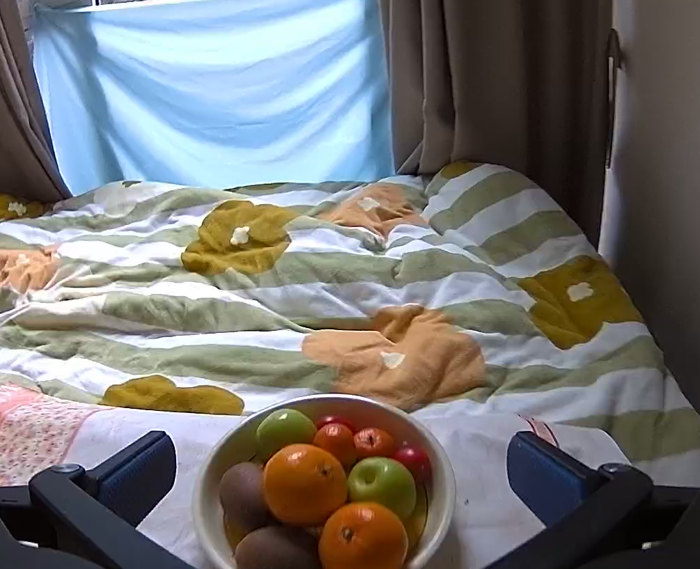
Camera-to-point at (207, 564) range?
344 mm
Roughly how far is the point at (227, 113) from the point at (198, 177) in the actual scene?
235 mm
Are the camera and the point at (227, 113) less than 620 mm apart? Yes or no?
No
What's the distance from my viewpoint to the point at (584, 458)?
392 mm
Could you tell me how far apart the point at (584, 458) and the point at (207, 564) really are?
320 mm
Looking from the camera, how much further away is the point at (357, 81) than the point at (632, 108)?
351 mm
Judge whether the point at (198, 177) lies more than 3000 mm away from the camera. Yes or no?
No
